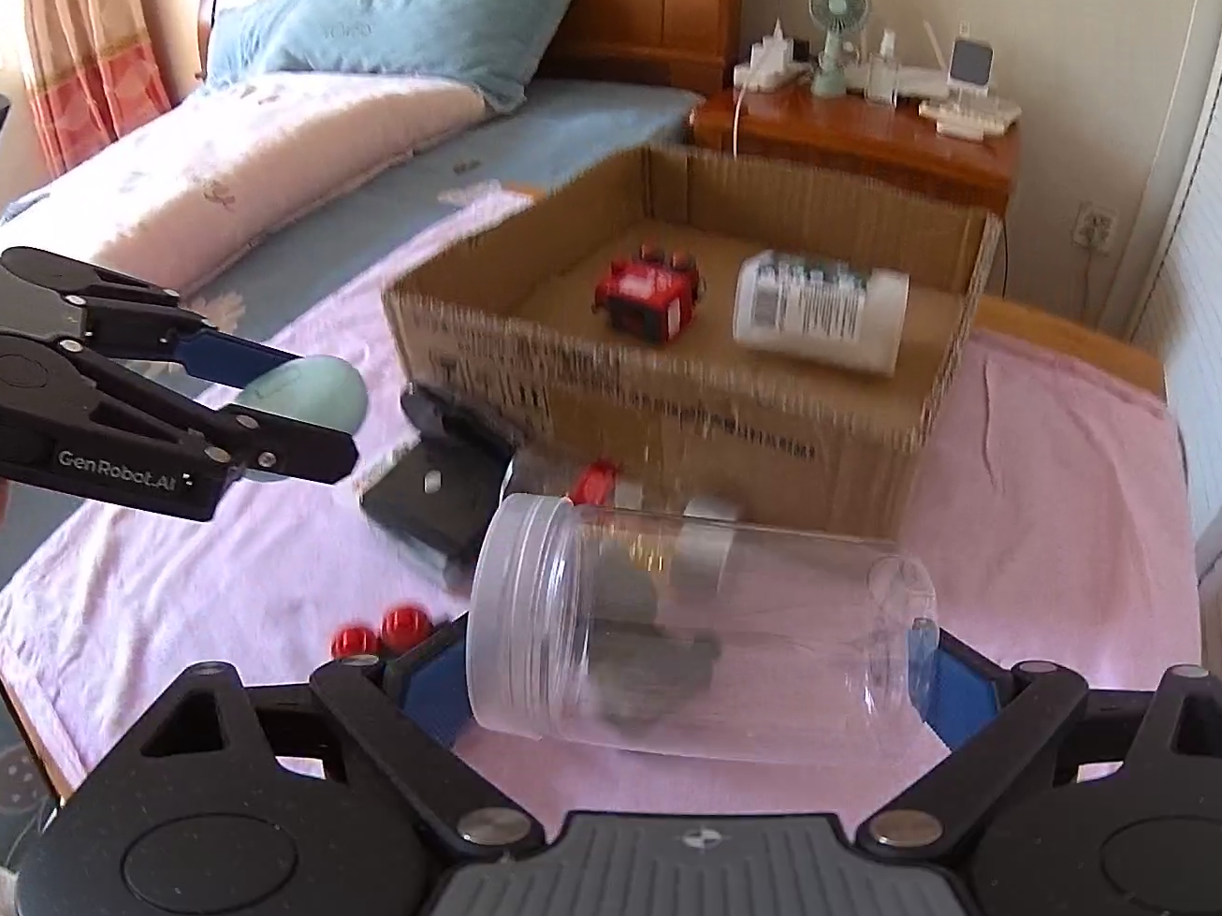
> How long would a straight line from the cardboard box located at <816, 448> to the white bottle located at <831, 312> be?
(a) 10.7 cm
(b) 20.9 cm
a
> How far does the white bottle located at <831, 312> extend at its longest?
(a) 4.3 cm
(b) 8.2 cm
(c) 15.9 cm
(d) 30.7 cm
b
